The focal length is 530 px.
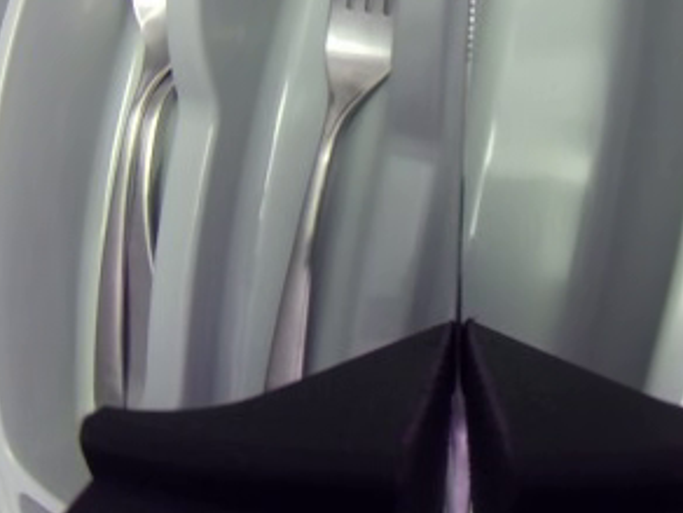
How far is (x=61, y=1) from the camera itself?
0.138 metres

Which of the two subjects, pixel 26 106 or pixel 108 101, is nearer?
pixel 26 106

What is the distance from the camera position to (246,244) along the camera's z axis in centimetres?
15.8

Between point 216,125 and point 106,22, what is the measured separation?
7.0 centimetres

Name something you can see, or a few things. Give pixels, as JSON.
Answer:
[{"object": "thin steel knife", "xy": [466, 80]}]

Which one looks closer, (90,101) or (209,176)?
(209,176)

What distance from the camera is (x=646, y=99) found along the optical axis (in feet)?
0.384

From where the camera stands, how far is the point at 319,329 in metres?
0.159

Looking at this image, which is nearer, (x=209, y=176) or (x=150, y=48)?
(x=209, y=176)

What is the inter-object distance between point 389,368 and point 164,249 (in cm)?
8.7

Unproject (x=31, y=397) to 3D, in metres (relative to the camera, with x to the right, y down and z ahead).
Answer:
(-0.114, 0.052, 0.165)

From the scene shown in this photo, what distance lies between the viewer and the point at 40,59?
0.458 ft

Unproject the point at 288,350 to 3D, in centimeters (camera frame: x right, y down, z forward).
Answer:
(-1.6, 2.8, 15.9)

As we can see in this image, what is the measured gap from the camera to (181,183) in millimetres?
139

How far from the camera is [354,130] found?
5.83 inches

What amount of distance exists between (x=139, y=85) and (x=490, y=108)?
0.384 feet

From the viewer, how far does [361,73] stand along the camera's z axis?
139mm

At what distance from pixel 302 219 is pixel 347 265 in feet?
0.061
